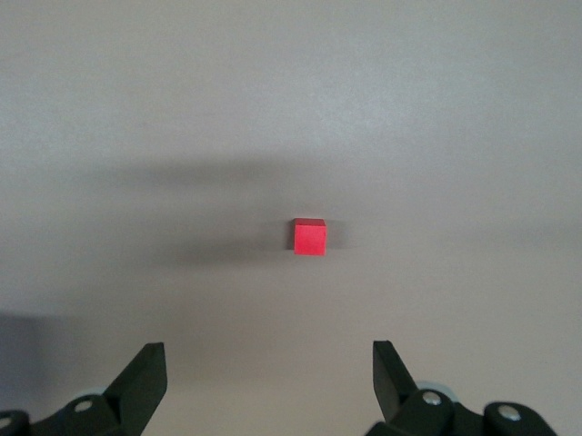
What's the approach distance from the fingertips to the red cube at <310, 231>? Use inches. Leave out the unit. 9
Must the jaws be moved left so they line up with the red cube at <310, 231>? No
